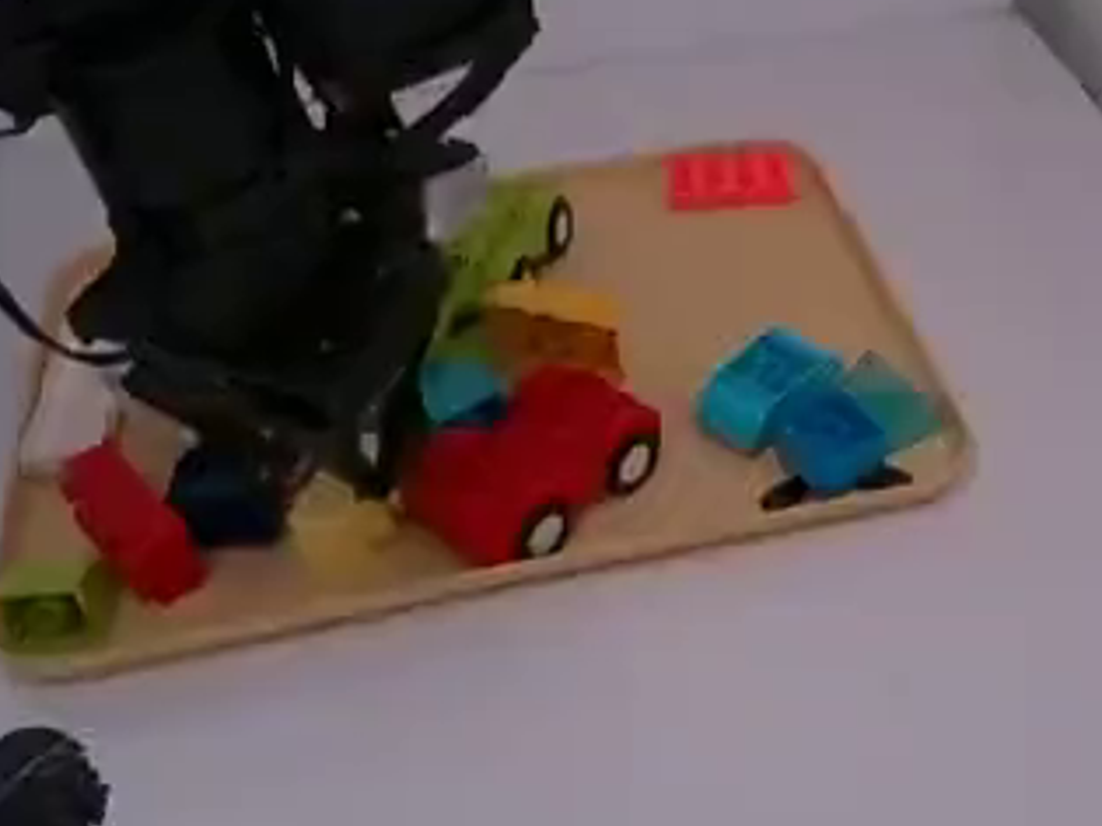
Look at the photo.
* **length of the red car at (530, 463):** 0.093 meters
* **required jaw opening for the red car at (530, 463):** 0.052 meters
* **further back: the red car at (530, 463) or the wooden tray at (715, 285):** The wooden tray
